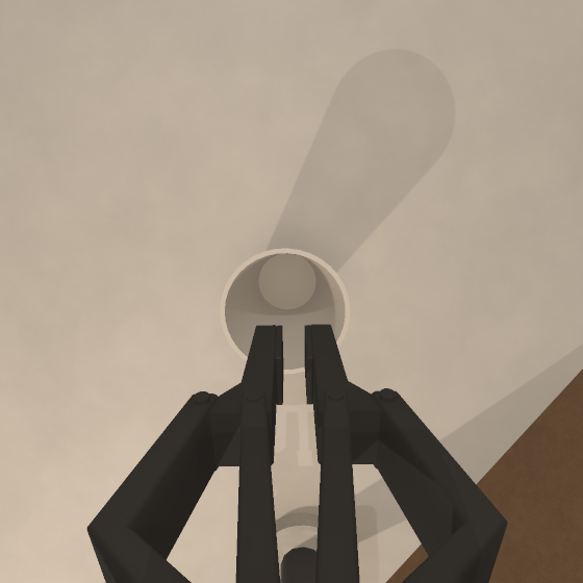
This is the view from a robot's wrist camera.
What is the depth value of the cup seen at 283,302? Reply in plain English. Approximately 36.3 centimeters.
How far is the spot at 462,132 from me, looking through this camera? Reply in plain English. Approximately 33.6 centimeters.
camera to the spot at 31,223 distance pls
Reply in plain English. It's roughly 35.3 centimeters from the lens.
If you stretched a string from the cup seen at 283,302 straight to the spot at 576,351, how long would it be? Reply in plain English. Close to 28.3 centimeters.
